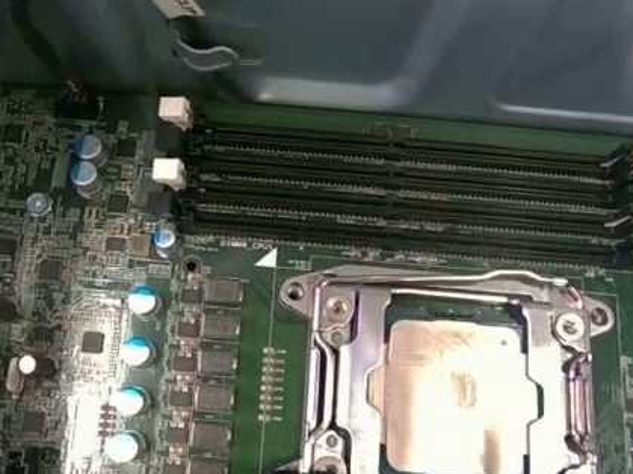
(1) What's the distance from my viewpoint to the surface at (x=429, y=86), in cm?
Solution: Approximately 19.2 centimeters.
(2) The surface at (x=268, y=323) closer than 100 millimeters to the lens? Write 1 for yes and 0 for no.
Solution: 0
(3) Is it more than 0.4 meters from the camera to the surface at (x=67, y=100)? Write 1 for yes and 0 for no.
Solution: 0
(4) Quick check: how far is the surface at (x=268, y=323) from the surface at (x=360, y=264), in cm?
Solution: It comes to 3.4 centimeters.
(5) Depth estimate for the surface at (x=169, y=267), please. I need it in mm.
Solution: It's roughly 180 millimeters from the lens.
